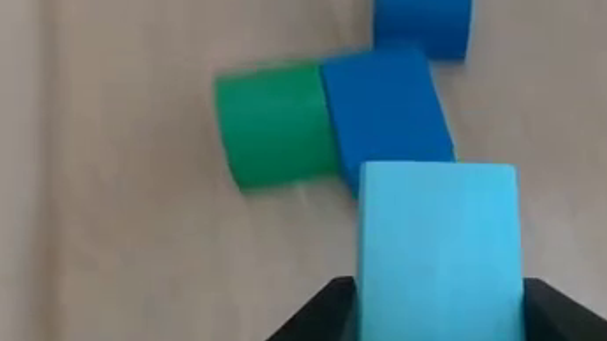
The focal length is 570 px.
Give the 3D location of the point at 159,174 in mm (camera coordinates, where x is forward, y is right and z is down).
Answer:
(178, -42, 2)

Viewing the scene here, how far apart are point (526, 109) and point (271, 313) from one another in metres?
0.098

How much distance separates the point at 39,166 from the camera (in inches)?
7.33

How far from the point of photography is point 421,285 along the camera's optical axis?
95mm

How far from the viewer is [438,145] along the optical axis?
14.6 cm

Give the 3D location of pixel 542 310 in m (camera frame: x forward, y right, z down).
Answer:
(0.083, 0.037, 0.022)

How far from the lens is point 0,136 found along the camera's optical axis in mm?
194

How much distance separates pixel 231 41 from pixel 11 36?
0.255 ft

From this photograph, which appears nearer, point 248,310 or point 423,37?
point 248,310

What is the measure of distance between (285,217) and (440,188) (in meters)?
0.071

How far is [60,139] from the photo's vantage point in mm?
190

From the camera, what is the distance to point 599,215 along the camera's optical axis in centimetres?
15.1

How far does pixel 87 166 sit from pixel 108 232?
0.025m

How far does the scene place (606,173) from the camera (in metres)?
0.157

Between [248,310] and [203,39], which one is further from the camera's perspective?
[203,39]

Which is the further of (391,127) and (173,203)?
(173,203)

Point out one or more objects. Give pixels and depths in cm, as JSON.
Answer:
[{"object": "dark blue block", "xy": [384, 106], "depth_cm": 15.3}, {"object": "light blue cube", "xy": [437, 262], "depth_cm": 9.6}, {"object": "green block", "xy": [273, 127], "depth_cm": 15.8}]

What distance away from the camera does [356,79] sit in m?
0.158
